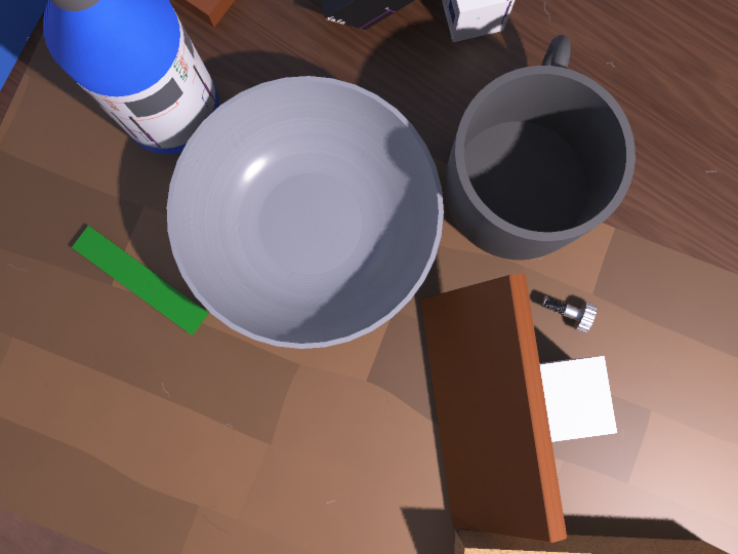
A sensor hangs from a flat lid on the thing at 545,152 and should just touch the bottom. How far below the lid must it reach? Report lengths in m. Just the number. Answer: 0.082
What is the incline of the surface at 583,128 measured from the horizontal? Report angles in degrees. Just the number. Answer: 89
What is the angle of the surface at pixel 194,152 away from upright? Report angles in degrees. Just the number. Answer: 19
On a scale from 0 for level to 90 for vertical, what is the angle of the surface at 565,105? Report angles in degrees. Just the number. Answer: 89
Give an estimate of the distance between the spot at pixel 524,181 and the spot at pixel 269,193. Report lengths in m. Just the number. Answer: 0.167
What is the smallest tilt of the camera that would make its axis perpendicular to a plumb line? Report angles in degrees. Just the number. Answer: 83
